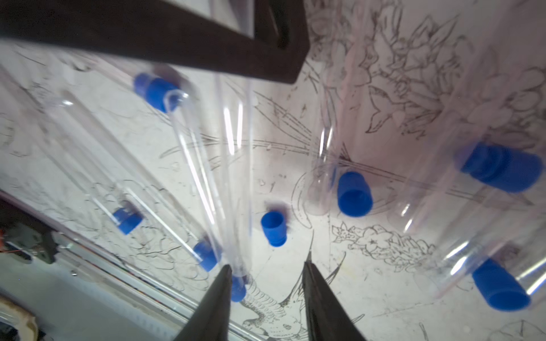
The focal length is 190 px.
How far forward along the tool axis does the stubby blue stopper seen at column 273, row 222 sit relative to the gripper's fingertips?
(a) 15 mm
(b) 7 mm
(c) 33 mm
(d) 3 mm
(c)
